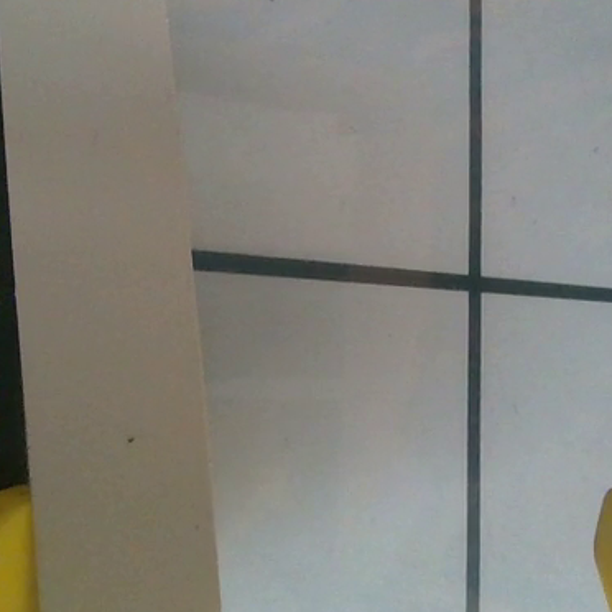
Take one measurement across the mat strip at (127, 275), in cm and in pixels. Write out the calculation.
Physical size: about 2.2 cm
Edge pixels: (17, 284), (191, 271)
Size in pixels = sqrt((191 - 17)^2 + (284 - 271)^2) = 174 px
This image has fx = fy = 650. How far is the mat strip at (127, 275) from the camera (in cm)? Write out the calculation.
Depth = focal length * physical size / size in pixels = 650 * 2.2 / 174 = 8.2 cm
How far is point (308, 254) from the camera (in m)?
0.135
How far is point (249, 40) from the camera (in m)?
0.132
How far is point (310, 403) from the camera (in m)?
0.133
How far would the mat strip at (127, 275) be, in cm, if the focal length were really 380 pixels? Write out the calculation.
Depth = focal length * physical size / size in pixels = 380 * 2.2 / 174 = 4.8 cm
